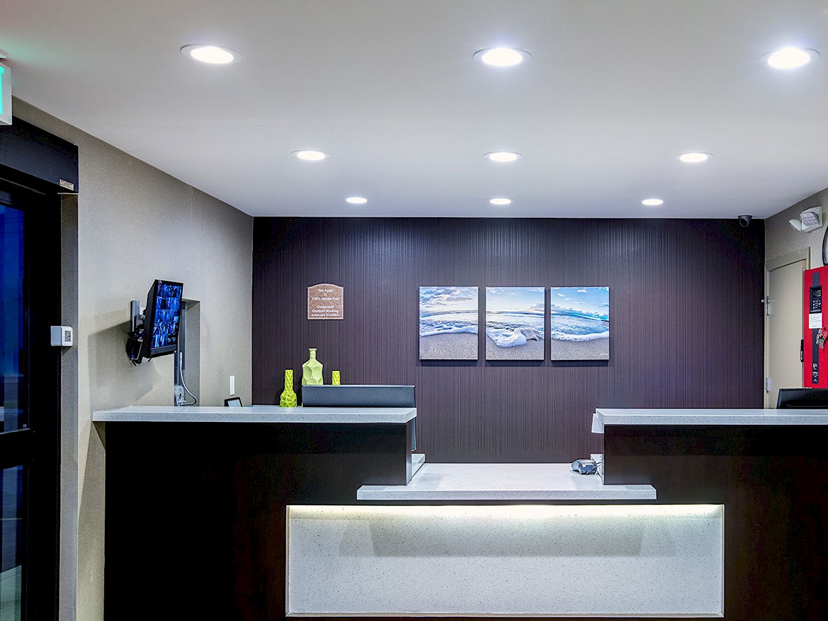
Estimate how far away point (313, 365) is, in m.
5.680
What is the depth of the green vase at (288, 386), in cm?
561.7
